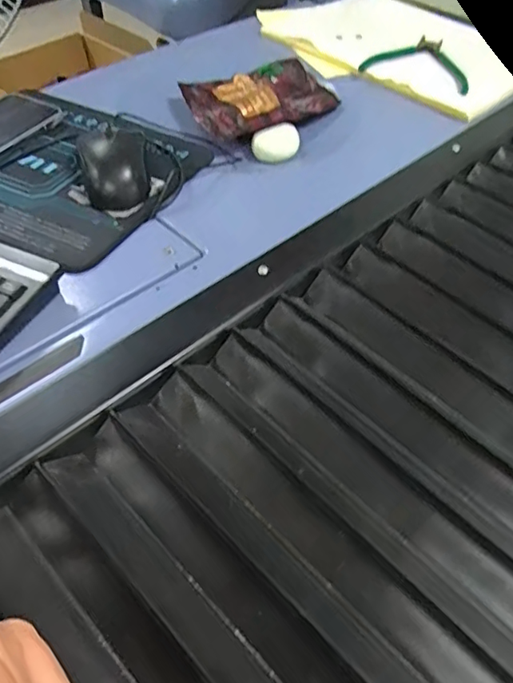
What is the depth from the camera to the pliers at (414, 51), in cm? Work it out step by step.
Opposite edges: (358, 65), (468, 90)
Actual span across the view ≈ 13.6 cm
Span in pixels = sqrt((468 - 358)^2 + (90 - 65)^2) = 113 px
Focal length ≈ 540 px
Distance from the camera = focal length * actual span / span in pixels = 540 * 13.6 / 113 = 65.0 cm
